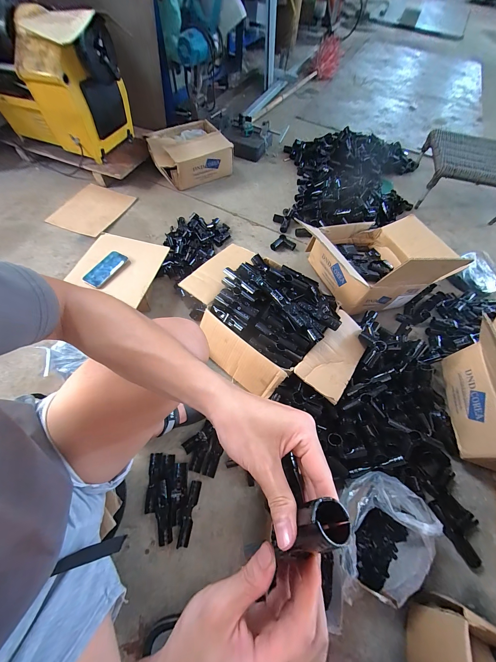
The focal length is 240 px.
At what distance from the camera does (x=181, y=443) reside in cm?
65.2

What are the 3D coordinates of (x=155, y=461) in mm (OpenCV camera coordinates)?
(-245, 343, 629)

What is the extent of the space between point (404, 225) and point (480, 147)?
74.7 cm

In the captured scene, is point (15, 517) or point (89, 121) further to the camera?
point (89, 121)

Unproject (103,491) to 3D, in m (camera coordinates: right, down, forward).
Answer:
(-0.260, 0.288, 0.428)

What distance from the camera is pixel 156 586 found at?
51.4 centimetres

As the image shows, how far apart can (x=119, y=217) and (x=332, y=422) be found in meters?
1.177

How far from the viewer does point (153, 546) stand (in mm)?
551

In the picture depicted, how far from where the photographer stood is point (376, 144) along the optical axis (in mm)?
1358

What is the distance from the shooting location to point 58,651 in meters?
0.314

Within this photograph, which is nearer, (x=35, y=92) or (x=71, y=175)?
(x=35, y=92)

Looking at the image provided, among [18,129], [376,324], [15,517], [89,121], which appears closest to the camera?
[15,517]

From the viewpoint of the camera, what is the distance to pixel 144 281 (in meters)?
0.781

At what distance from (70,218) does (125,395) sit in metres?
1.114

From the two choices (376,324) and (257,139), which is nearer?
(376,324)

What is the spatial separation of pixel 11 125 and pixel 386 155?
194.8cm

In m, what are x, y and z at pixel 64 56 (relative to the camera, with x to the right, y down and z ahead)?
(-0.705, -1.054, 0.917)

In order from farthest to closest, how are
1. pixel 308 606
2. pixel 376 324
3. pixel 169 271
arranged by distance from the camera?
pixel 169 271, pixel 376 324, pixel 308 606

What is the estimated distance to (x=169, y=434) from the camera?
0.668 metres

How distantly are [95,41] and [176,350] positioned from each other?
1472 millimetres

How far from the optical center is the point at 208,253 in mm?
957

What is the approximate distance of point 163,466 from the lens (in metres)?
0.624

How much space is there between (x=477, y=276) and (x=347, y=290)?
60.8 cm
